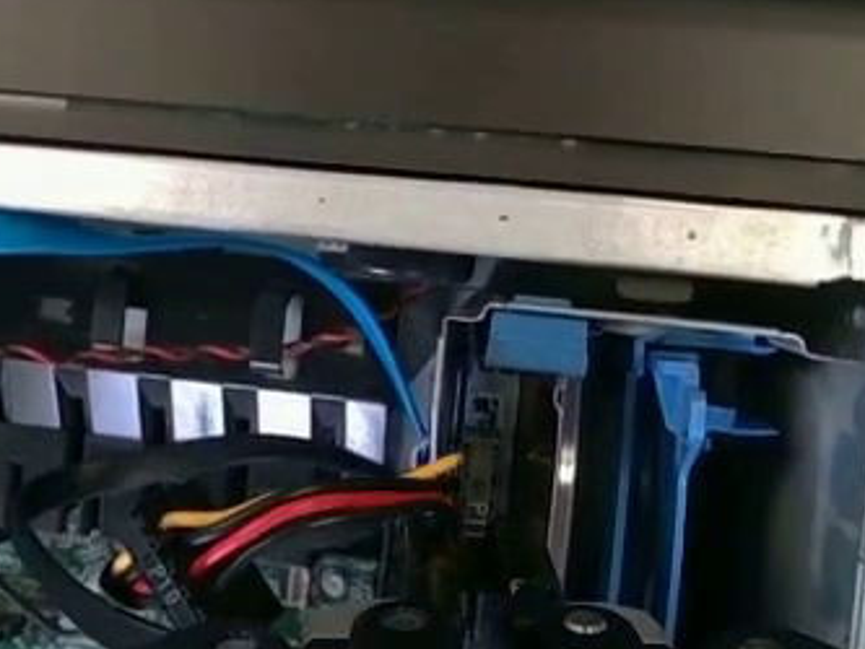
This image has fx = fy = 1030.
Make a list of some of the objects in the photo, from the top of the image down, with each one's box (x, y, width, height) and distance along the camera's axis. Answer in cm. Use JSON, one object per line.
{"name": "blue plastic drive bracket", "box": [483, 309, 107, 70], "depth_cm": 16.5}
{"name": "blue plastic drive bracket", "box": [649, 353, 125, 288], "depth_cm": 17.7}

